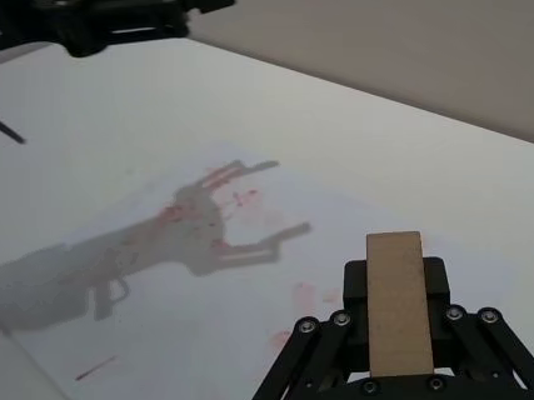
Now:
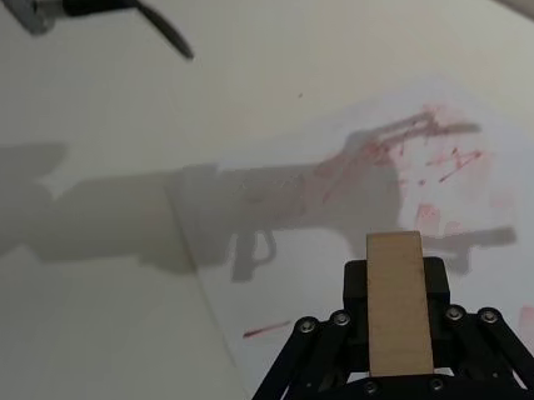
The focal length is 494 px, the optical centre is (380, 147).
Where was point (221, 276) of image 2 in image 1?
[82, 321]
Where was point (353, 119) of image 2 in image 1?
[177, 176]
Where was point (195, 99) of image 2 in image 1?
[27, 196]
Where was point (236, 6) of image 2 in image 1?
[52, 111]
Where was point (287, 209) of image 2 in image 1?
[132, 257]
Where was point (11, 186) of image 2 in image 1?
out of view
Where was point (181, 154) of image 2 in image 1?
[24, 244]
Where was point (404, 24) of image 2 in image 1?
[208, 95]
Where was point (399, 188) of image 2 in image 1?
[223, 215]
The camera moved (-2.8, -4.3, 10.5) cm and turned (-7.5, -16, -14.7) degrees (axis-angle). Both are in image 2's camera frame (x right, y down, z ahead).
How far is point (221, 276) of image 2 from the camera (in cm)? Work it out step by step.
Same point in image 1: (82, 321)
Lens distortion: small
Without the rotation = (82, 321) rotated by (7.5, 16, 14.7) degrees = (230, 183)
Parallax in y = 183 - 276 = -93 px
Pixels from centre = 183 - 147 = 36 px
Depth = (focal length * move down - pixels from centre * move ahead) / parallax = (494 * (-4.3) - 36 * 10.5) / (-93) = (-2124.2 - 378) / (-93) = -2502.2 / (-93) = 26.9 cm
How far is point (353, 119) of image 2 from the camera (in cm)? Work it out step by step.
Same point in image 1: (177, 176)
Lens distortion: small
Without the rotation = (177, 176) rotated by (7.5, 16, 14.7) degrees = (330, 80)
Parallax in y = 80 - 119 = -39 px
Pixels from centre = 80 - 147 = -67 px
Depth = (focal length * move down - pixels from centre * move ahead) / parallax = (494 * (-4.3) - (-67) * 10.5) / (-39) = (-2124.2 - (-703.5)) / (-39) = -1420.7 / (-39) = 36.4 cm
